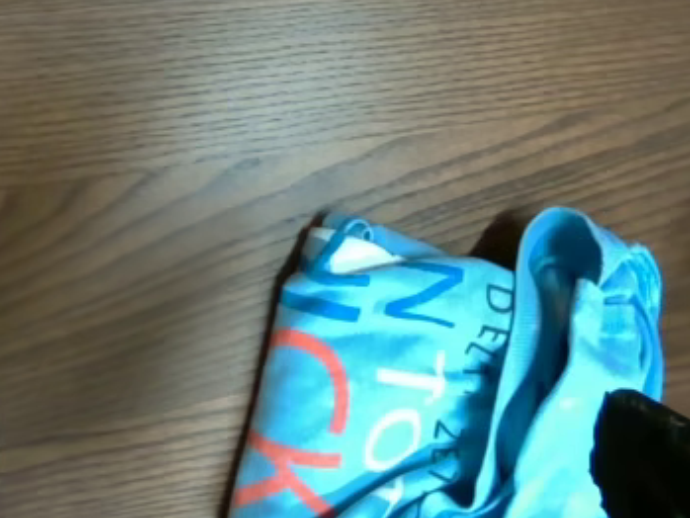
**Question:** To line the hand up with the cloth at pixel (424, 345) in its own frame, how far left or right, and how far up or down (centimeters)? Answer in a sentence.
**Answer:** The alignment correction needed for the cloth at pixel (424, 345) in the gripper frame is 6.2 centimetres right and 12.6 centimetres down.

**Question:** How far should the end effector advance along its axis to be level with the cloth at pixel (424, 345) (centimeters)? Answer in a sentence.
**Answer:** The forward distance from the fingertips along the tool axis to the cloth at pixel (424, 345) is 16.5 centimetres.

